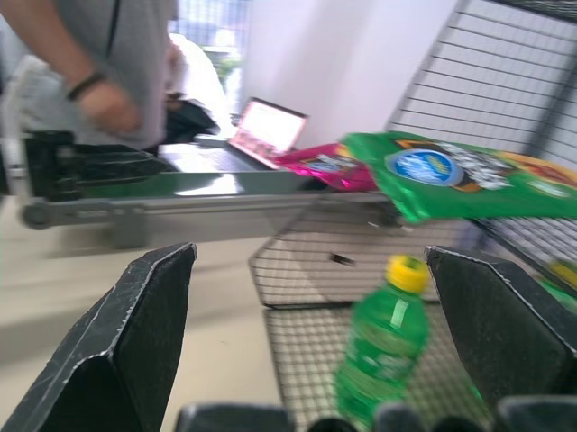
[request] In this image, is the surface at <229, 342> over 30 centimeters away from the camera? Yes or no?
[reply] yes
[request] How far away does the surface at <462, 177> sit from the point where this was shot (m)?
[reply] 0.263
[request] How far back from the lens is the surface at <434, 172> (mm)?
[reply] 270
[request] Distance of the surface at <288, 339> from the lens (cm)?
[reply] 38.3
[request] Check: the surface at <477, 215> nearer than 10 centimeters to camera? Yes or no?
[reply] no
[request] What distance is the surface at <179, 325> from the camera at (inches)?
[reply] 3.4
